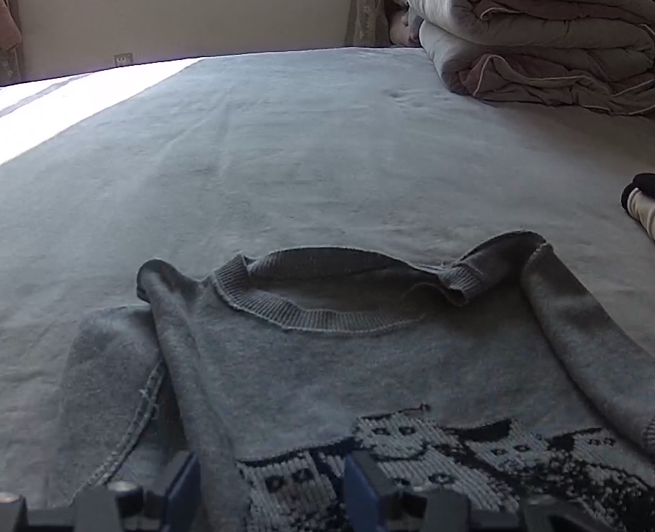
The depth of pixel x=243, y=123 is 76.9 centimeters.
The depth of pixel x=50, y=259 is 44.9 centimeters.
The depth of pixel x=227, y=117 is 79.7 centimeters.
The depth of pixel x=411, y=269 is 38.8 centimeters.
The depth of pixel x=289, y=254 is 40.7 centimeters.
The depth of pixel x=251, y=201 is 53.8 centimeters.
